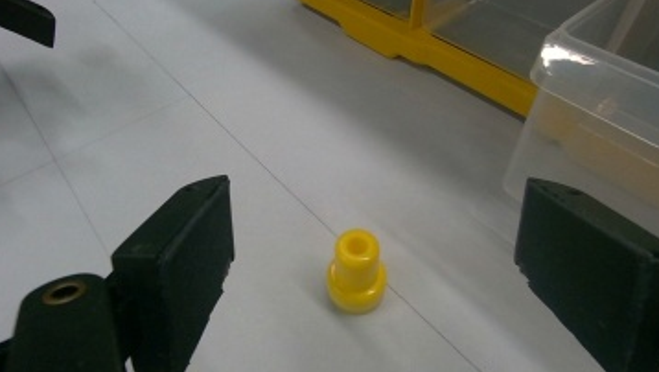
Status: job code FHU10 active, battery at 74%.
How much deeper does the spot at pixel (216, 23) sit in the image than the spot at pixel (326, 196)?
The spot at pixel (216, 23) is 12.4 cm farther back.
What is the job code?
The job code is FHU10.
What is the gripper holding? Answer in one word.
Nothing
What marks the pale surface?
Thin dark straight lines run across it.
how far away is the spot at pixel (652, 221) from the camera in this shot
It's about 13.8 cm away.
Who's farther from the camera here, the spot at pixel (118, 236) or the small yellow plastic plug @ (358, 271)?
It's the spot at pixel (118, 236).
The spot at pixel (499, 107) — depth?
That's 25.9 cm.
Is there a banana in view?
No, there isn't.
